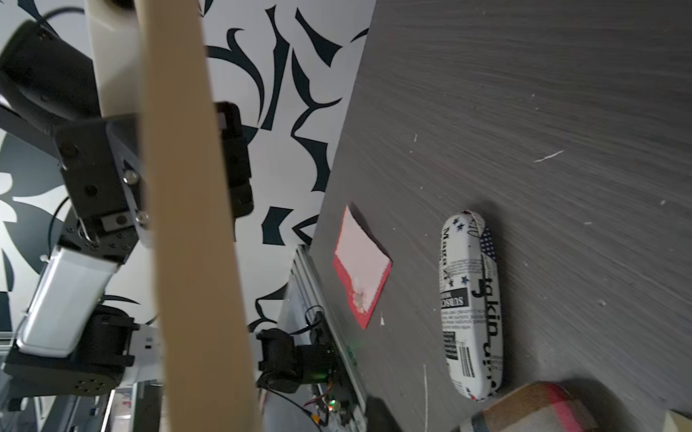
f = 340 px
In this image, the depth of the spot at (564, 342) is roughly 0.273 metres.
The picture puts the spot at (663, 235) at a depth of 0.229 metres.
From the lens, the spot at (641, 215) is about 0.240 metres away.
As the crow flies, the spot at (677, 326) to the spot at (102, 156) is 0.338 metres.
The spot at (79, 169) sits 0.160 metres from the camera.
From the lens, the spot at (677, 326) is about 0.219 metres away.
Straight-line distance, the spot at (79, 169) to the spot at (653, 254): 0.341 metres.
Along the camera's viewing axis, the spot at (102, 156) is 0.162 metres out.
